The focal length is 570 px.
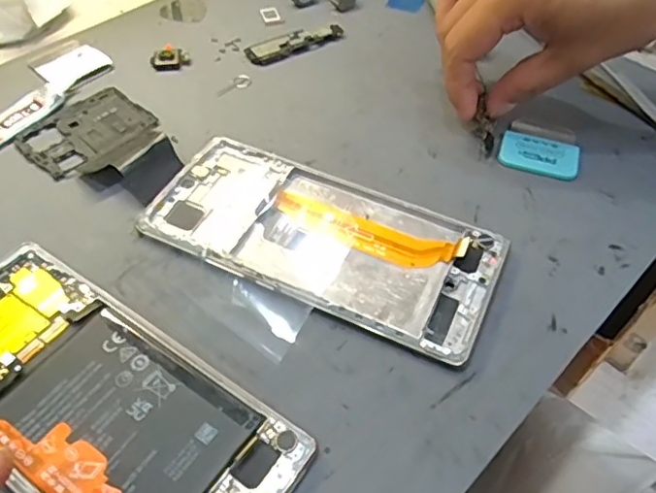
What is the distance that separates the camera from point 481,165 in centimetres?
30.3

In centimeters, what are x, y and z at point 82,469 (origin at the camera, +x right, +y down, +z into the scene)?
(-8.3, 7.6, 19.4)

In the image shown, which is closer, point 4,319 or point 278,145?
point 4,319

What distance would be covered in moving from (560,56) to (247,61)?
184 millimetres

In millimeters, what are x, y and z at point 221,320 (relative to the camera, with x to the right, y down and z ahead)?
(-44, 31, 237)

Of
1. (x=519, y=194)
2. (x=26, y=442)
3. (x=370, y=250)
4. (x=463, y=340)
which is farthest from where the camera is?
(x=519, y=194)

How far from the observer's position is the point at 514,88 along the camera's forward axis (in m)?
0.291

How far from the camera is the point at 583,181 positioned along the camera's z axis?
29.4 centimetres

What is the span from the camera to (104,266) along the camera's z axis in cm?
25.5

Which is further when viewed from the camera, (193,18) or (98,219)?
(193,18)

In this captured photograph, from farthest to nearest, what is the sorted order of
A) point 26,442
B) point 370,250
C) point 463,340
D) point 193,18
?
point 193,18, point 370,250, point 463,340, point 26,442

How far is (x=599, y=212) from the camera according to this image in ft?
0.925

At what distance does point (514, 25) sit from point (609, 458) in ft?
1.294

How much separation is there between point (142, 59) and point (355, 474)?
0.276 metres

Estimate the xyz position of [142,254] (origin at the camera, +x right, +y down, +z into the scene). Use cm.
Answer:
(-8.4, 0.4, 25.9)

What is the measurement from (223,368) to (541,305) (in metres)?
0.137

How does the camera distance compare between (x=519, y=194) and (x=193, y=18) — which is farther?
(x=193, y=18)

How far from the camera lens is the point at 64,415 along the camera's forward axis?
0.675 ft

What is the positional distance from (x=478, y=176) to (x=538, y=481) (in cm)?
31.3

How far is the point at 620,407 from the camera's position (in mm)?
1089

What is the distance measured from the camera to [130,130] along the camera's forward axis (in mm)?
310

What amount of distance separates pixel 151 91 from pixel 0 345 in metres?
0.171

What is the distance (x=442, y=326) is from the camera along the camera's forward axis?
0.236m
